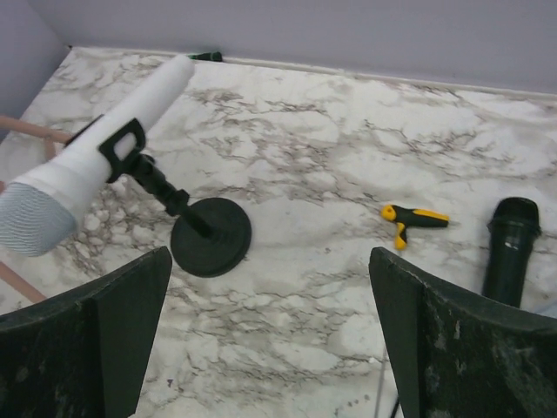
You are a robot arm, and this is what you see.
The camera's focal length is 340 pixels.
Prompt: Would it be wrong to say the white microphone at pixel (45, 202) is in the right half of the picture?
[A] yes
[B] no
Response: A

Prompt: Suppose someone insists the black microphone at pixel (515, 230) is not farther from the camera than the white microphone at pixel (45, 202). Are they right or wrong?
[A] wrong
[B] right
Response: A

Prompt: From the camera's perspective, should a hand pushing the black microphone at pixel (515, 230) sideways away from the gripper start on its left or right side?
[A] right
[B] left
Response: B

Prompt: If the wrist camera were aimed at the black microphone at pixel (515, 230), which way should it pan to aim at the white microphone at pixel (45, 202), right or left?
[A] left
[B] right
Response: A

